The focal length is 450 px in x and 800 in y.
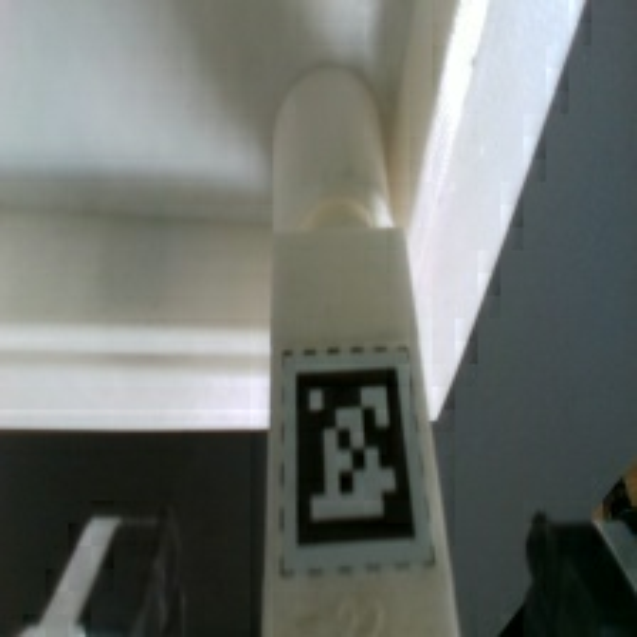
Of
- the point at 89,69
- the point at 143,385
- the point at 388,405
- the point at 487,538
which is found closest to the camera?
the point at 388,405

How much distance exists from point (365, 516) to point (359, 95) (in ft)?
0.23

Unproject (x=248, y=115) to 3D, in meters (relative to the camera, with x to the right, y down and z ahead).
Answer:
(-0.021, -0.032, 0.130)

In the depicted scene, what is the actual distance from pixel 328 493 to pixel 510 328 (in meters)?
0.14

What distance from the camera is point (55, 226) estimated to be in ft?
0.46

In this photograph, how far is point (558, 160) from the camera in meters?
0.15

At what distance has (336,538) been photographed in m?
0.08

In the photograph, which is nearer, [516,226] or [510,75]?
[510,75]

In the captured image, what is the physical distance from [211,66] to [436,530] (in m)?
0.09

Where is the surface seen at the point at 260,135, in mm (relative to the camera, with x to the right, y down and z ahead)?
(-19, -30, 133)

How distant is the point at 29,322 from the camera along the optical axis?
0.13 m

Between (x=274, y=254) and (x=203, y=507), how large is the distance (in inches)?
6.43

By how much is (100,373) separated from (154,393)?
0.02 meters

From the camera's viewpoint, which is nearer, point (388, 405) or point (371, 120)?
point (388, 405)

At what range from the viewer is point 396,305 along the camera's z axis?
97 mm

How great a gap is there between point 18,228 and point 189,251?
50mm

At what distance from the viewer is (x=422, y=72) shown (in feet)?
0.36

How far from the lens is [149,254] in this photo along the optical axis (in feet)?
0.46

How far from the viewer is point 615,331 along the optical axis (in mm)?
196

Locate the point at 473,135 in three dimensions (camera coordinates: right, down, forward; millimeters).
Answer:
(36, -24, 107)

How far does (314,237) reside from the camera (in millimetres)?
104

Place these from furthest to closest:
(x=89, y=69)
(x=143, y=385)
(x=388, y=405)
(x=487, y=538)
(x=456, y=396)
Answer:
(x=487, y=538)
(x=456, y=396)
(x=143, y=385)
(x=89, y=69)
(x=388, y=405)
